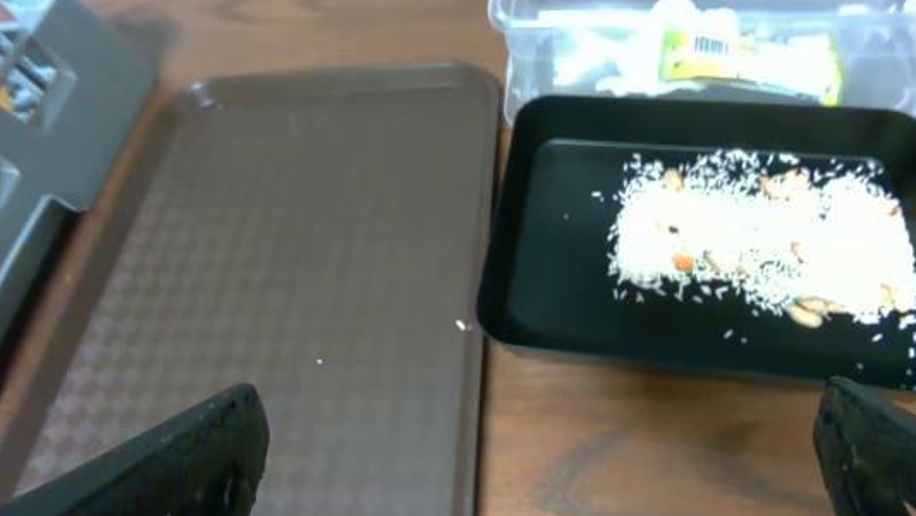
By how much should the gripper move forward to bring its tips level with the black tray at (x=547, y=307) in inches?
9.2
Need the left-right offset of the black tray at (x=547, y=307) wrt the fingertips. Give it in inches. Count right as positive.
0.4
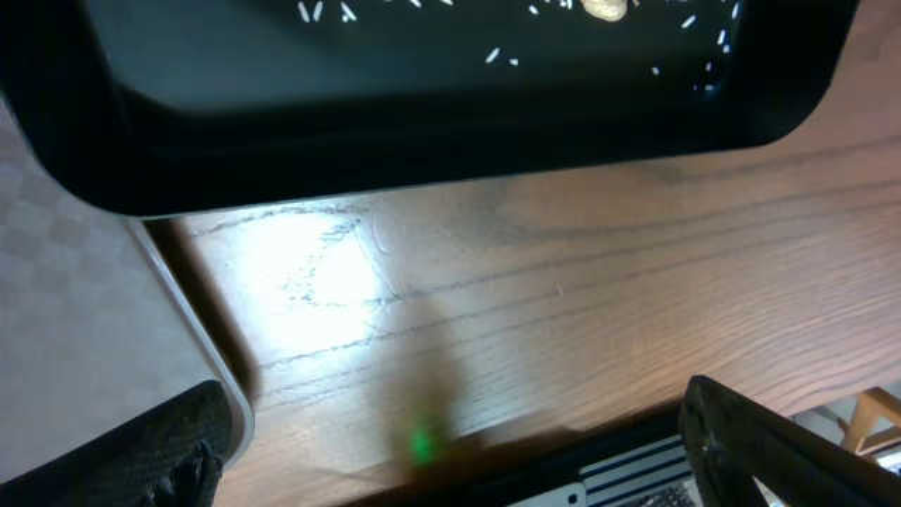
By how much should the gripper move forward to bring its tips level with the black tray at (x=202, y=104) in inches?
4.1
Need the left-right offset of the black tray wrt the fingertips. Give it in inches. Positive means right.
-3.6
